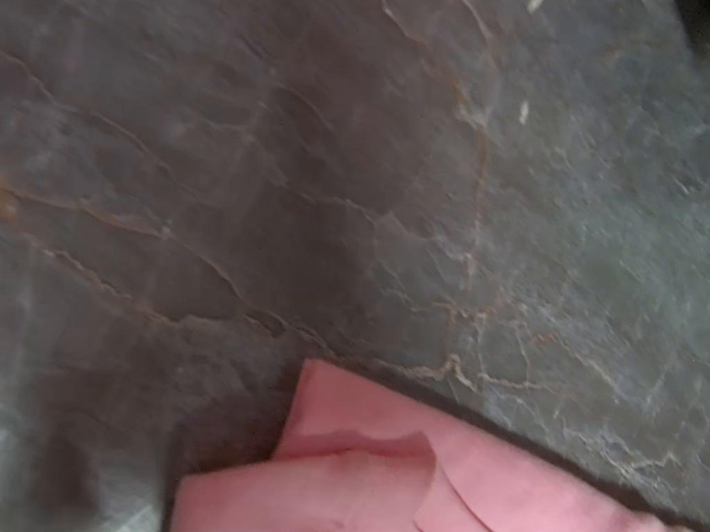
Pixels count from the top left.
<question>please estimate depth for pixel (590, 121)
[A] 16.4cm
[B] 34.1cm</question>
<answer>[A]</answer>
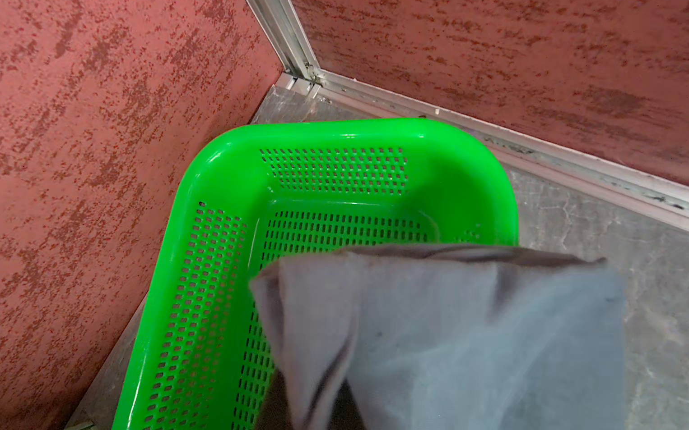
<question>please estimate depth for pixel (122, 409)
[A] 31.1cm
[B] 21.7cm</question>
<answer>[B]</answer>
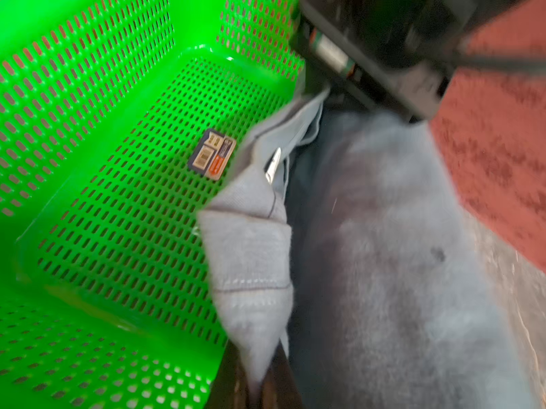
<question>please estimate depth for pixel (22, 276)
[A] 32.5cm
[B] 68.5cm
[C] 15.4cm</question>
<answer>[C]</answer>
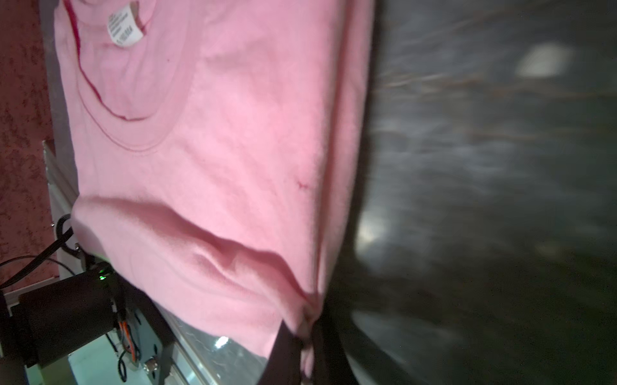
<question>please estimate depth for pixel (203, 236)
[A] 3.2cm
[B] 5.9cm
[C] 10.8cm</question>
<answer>[C]</answer>
